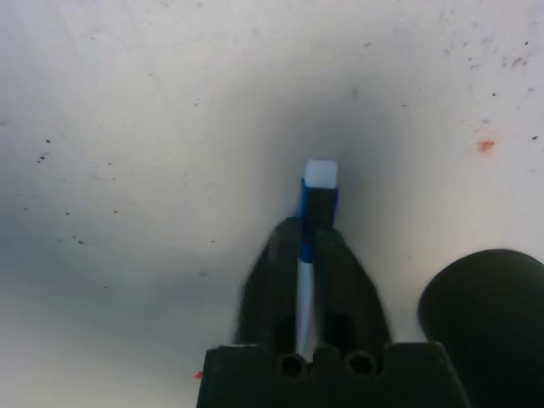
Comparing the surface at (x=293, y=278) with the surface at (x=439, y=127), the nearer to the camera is the surface at (x=293, y=278).
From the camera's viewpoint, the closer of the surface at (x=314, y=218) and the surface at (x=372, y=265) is the surface at (x=314, y=218).
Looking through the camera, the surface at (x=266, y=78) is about 11 centimeters away.
